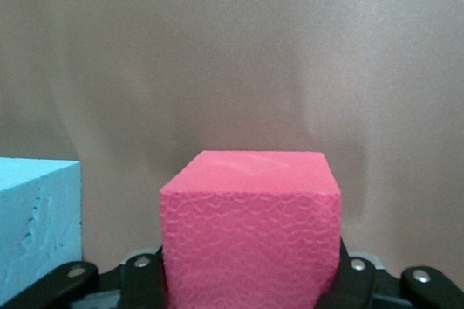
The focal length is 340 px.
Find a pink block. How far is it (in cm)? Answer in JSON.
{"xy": [251, 218], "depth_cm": 9.9}
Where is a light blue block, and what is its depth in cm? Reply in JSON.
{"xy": [39, 190], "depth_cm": 14.2}
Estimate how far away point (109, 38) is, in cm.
16.3
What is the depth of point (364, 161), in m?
0.163
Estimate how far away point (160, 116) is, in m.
0.165
